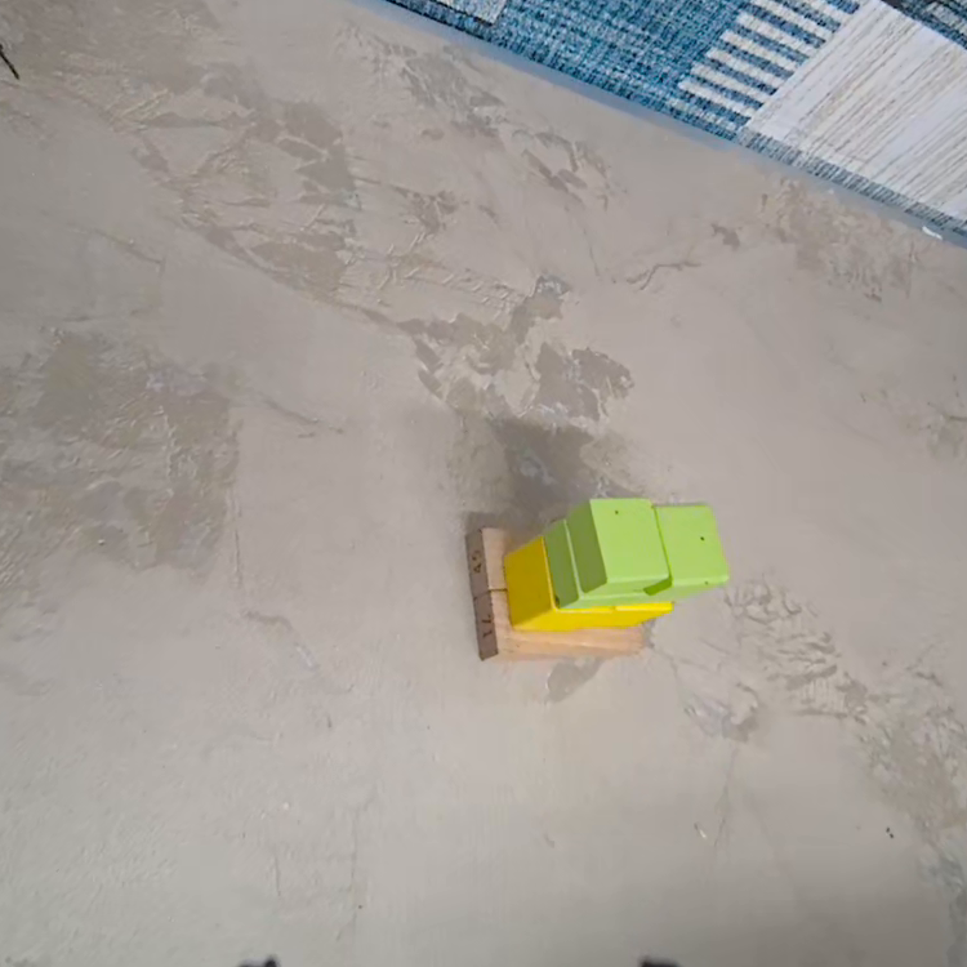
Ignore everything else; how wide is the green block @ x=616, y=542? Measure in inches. 1.4 inches
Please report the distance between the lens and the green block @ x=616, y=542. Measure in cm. 31.2 centimeters
